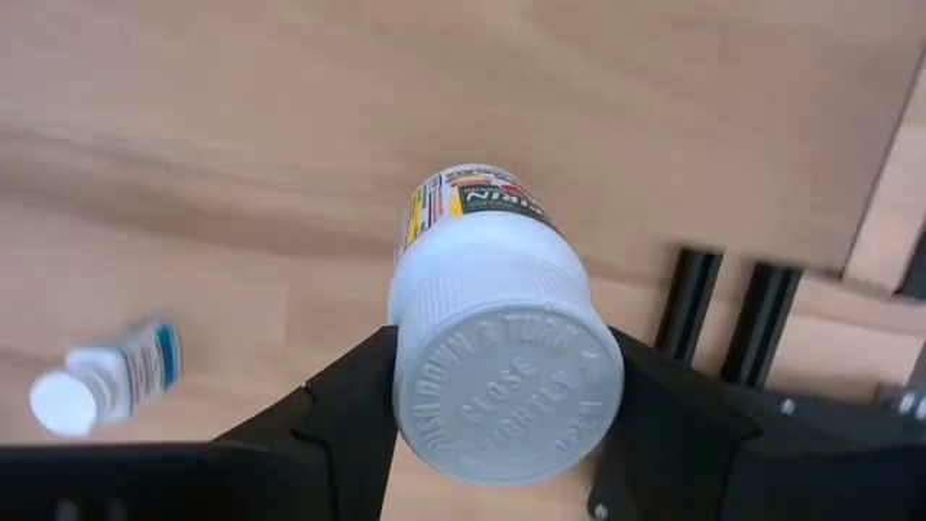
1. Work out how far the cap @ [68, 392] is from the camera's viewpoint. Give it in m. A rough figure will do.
0.27 metres
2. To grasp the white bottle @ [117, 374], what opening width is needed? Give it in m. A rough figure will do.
0.05 metres
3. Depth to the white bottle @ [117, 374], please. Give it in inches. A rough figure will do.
11 inches
